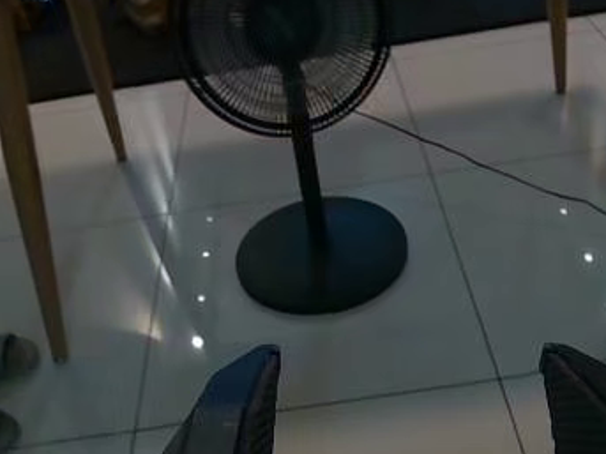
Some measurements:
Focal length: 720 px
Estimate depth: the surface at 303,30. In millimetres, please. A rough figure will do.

1019 mm.

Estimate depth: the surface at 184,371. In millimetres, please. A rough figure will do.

1111 mm.

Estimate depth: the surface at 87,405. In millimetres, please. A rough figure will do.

1086 mm.

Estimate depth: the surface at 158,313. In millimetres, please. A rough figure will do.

1223 mm.

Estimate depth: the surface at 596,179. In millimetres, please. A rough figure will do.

1337 mm.

